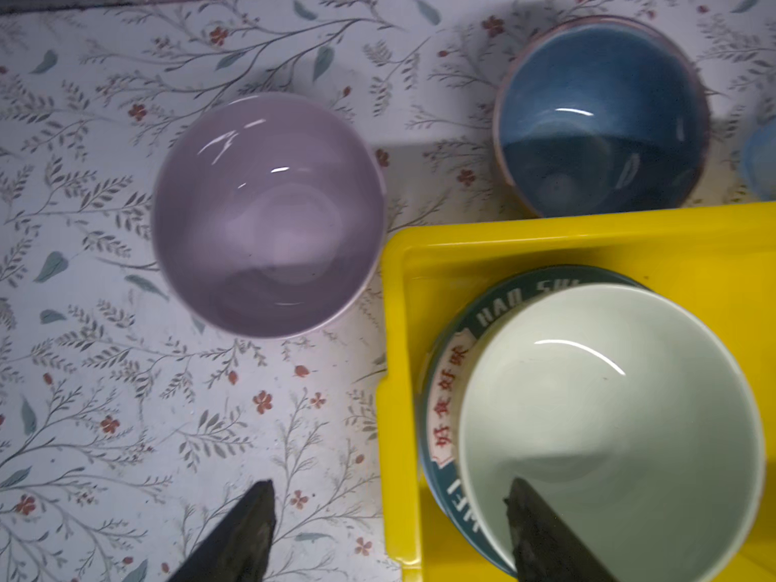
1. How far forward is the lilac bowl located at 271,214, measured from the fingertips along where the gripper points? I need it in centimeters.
23.2 cm.
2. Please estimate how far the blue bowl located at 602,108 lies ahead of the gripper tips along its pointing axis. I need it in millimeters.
248 mm.
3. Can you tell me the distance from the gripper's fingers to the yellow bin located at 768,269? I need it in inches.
14.7 in.
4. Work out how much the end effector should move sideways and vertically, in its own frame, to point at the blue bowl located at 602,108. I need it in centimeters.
Right: 17.6 cm, then up: 9.6 cm.
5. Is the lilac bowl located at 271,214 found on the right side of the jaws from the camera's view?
No.
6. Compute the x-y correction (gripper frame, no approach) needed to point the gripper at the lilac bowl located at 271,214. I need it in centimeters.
Left: 9.5 cm, then up: 2.1 cm.
